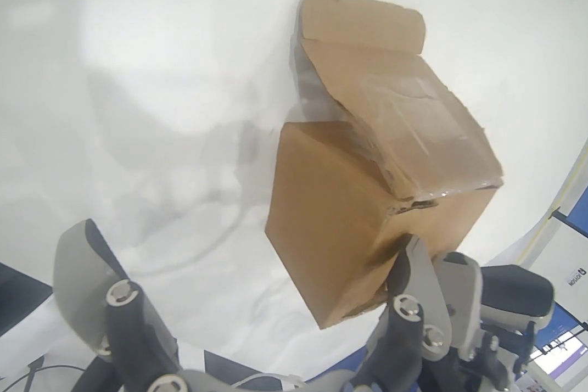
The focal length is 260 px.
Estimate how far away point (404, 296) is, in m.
0.087
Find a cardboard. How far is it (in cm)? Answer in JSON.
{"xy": [412, 163], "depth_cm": 9.7}
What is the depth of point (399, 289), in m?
0.097
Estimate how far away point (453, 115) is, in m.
0.121
